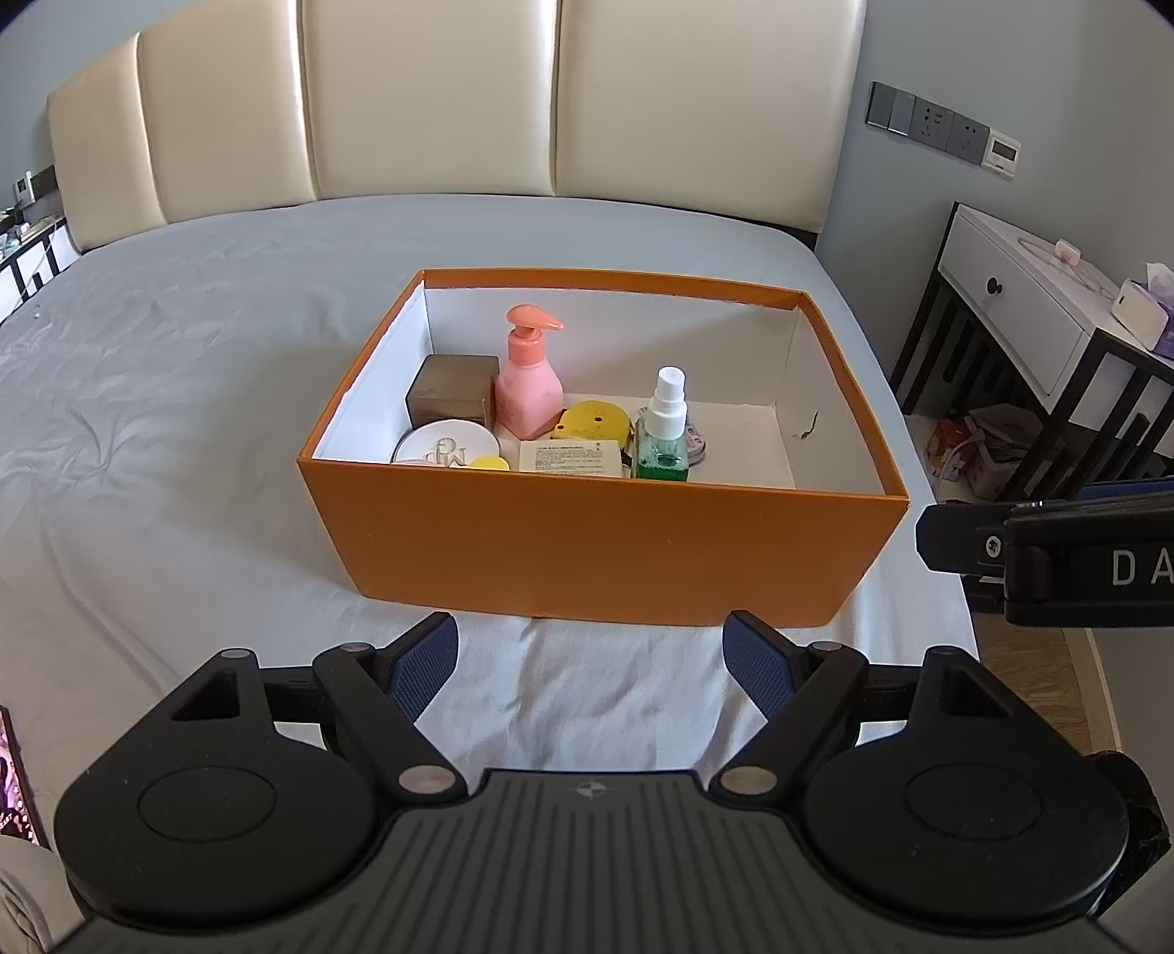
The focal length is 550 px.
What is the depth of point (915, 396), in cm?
105.5
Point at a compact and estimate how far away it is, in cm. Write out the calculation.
Pixel: (445, 446)
Edge pixels: (400, 443), (497, 443)
Size in pixels = 497 - 400 = 97 px
Physical size ≈ 6.8 cm
Depth = focal length · physical size / size in pixels = 550 · 6.8 / 97 = 38.6 cm
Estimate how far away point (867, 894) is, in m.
0.04
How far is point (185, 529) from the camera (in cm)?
33.5
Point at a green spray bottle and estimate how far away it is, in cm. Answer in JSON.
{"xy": [662, 434], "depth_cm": 29.4}
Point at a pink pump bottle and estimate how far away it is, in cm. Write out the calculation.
Pixel: (526, 382)
Edge pixels: (499, 372), (555, 372)
Size in pixels = 555 - 499 = 56 px
Physical size ≈ 4.0 cm
Depth = focal length · physical size / size in pixels = 550 · 4.0 / 56 = 39.3 cm
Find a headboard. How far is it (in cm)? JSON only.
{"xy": [440, 96], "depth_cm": 69.7}
